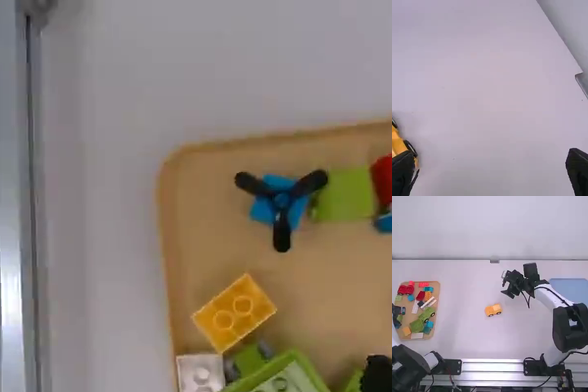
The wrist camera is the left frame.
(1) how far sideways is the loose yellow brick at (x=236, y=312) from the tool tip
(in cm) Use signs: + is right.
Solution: +4.1
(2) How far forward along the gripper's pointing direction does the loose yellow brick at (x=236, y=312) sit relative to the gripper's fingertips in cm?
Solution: 14.6
